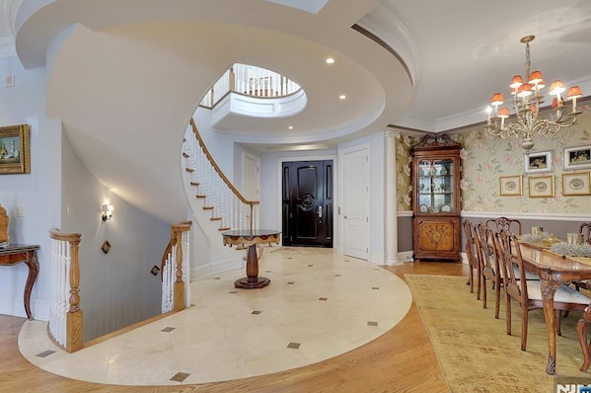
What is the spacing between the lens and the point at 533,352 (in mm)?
2347

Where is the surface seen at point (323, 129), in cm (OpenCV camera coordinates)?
(59, -142, 618)

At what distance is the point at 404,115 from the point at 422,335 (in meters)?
3.80

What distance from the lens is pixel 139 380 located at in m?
2.04

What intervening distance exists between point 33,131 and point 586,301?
545cm

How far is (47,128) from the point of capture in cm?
308

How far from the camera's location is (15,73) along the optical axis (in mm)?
3305

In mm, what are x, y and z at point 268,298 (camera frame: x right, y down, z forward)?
(-333, 1287, 3695)

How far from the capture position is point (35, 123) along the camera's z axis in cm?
327

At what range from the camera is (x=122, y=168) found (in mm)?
3731

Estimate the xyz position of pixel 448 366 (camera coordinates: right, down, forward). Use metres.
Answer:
(1.15, 1.28, 2.18)

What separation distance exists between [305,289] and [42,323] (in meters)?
2.92

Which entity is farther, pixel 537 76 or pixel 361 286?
pixel 361 286

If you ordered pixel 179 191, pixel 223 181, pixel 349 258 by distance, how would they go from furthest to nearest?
pixel 349 258 → pixel 223 181 → pixel 179 191

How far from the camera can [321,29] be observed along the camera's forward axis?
7.22 ft

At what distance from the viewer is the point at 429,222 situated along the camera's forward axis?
576 cm

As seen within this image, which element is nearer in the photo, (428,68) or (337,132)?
(428,68)

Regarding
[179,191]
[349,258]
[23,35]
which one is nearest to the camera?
[23,35]

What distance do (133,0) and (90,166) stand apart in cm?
236

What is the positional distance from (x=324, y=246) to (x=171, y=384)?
5.75 metres

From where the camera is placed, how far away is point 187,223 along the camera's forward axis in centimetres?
345

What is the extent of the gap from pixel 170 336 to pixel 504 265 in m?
3.14

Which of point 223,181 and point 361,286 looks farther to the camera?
point 223,181
